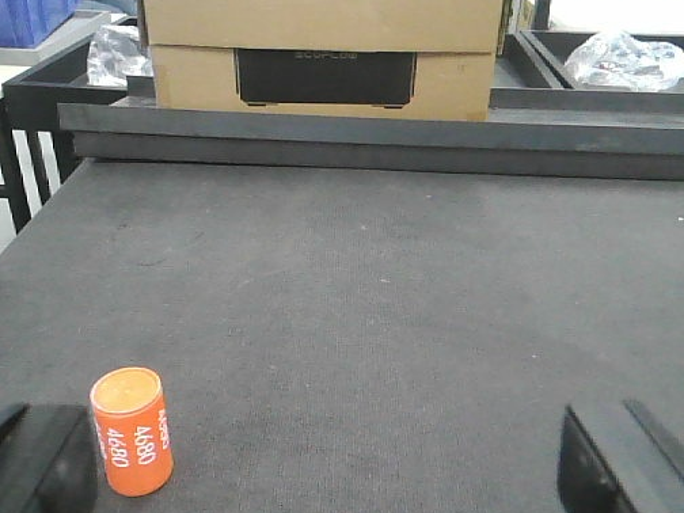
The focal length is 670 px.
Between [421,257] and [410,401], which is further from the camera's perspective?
[421,257]

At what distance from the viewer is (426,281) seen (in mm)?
696

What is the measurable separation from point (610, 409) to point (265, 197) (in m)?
0.758

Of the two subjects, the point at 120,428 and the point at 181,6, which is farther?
the point at 181,6

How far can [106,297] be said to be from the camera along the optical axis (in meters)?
0.655

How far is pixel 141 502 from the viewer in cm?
45.1

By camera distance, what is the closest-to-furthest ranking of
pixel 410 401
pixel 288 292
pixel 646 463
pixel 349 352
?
pixel 646 463 < pixel 410 401 < pixel 349 352 < pixel 288 292

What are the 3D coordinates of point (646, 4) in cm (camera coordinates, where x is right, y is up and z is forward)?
(89.1, 73.8, 200.7)

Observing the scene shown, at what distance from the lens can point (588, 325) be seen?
2.111ft

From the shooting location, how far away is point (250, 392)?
54.5cm

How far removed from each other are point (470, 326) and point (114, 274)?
0.364 metres

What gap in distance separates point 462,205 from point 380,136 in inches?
5.75

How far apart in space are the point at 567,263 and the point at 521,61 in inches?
35.27

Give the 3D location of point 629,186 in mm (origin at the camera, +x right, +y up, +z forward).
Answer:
(377, 92, 901)

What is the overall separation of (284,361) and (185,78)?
1.527ft

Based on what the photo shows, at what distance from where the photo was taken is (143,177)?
2.916ft

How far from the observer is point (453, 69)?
882mm

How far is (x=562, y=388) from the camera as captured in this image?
566 millimetres

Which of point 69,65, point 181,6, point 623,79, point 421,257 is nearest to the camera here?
point 421,257

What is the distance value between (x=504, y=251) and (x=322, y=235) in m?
0.204

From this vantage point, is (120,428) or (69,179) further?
(69,179)

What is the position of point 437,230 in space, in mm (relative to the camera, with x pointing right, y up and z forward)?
(112, 31, 790)

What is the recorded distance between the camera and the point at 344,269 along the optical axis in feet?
2.334
